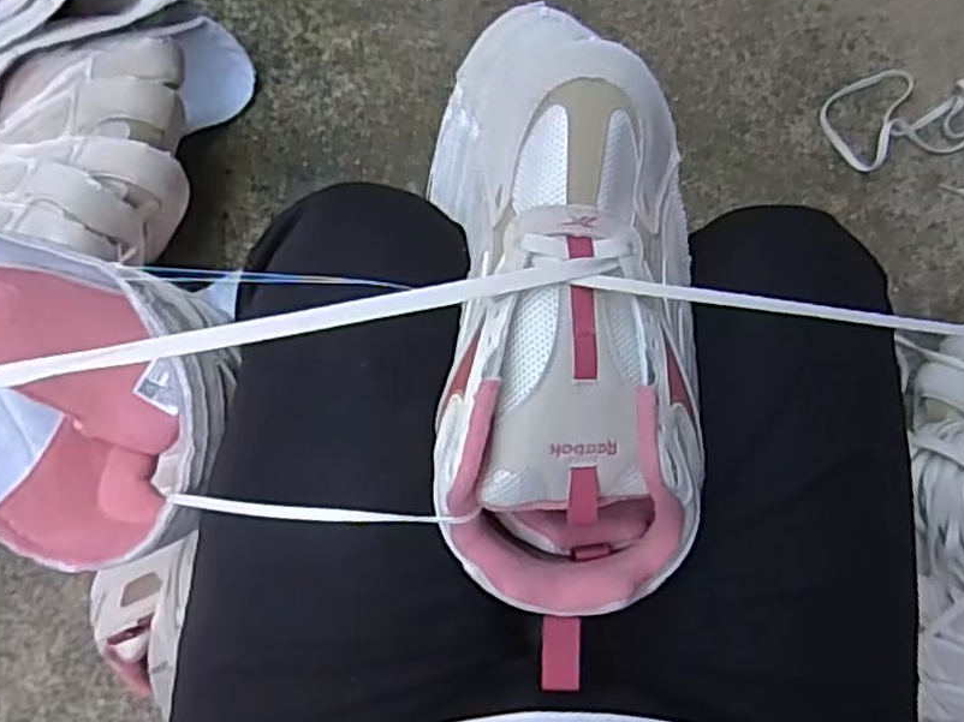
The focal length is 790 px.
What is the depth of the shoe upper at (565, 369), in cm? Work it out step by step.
Opposite edges: (552, 7), (569, 692)
Real span ~ 29.6 cm
Span in the image = sqrt((569 - 552)**2 + (692 - 7)**2) = 685 px
Depth = focal length * real span / span in the image = 790 * 29.6 / 685 = 34.1 cm
